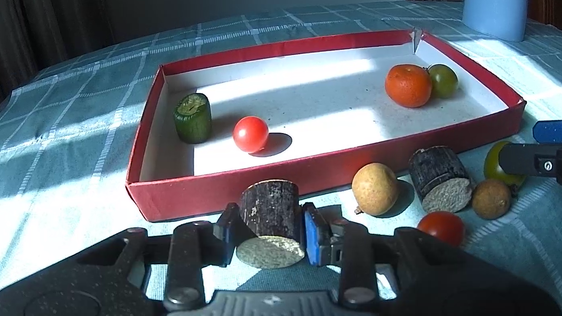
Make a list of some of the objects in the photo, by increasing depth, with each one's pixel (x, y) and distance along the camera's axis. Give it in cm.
1. red cherry tomato: [448, 227]; 13.0 cm
2. green cherry tomato: [492, 169]; 16.1 cm
3. red cherry tomato: [250, 134]; 21.0 cm
4. green cucumber piece: [192, 115]; 22.6 cm
5. green cherry tomato: [445, 81]; 25.3 cm
6. red white box: [325, 105]; 27.1 cm

